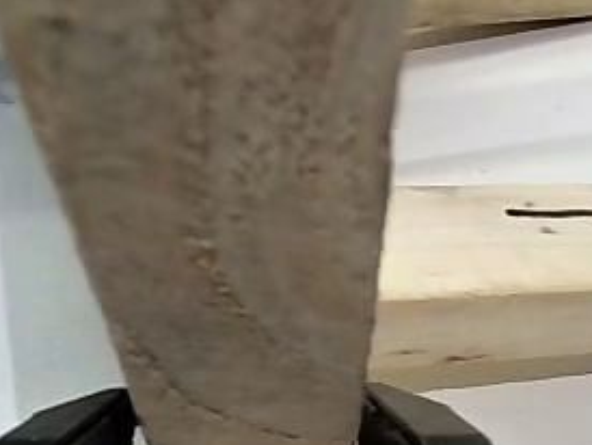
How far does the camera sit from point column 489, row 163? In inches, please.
About 8.9 in.
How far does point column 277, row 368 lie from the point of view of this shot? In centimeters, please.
The depth is 7.3 cm.
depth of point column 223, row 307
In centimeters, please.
Its depth is about 6.8 cm.
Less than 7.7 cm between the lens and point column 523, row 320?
Nope.
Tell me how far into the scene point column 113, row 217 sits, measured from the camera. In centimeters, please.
The camera is 6.2 cm from point column 113, row 217.
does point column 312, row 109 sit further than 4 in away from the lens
Nope.
